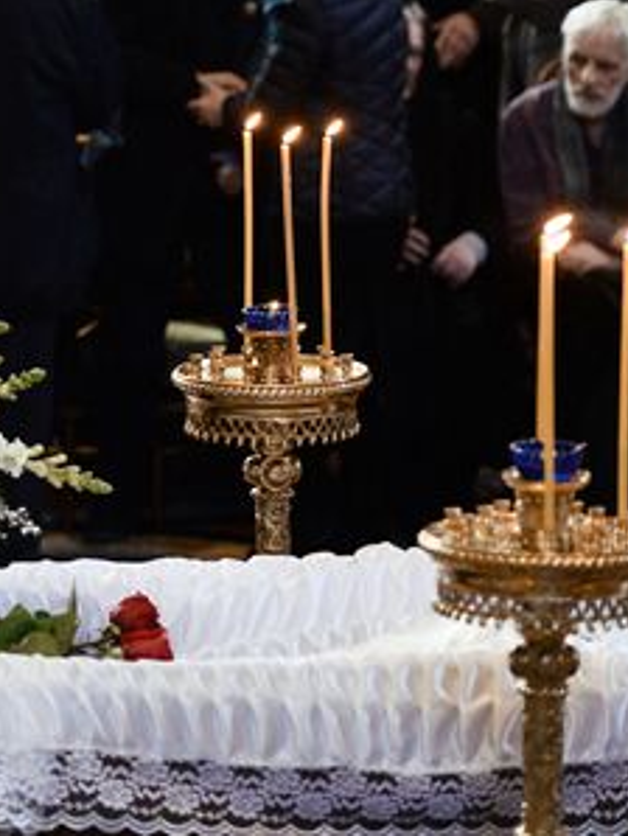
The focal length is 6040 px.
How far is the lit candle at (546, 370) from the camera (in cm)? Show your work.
Edge pixels: (562, 212), (544, 522)
Physical span ≈ 36.4 cm
Apparent span = √((562 − 544)² + (522 − 212)²) = 311 px
Depth = focal length × physical span / apparent span = 6040 × 36.4 / 311 = 706.9 cm
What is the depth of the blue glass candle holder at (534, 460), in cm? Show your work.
Edge pixels: (508, 458), (584, 462)
Physical span ≈ 9.0 cm
Apparent span = √((584 − 508)² + (462 − 458)²) = 76 px
Depth = focal length × physical span / apparent span = 6040 × 9.0 / 76 = 715.3 cm
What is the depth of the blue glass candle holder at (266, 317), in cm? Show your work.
Edge pixels: (242, 318), (289, 318)
Physical span ≈ 7.7 cm
Apparent span = 289 − 242 = 47 px
Depth = focal length × physical span / apparent span = 6040 × 7.7 / 47 = 989.5 cm
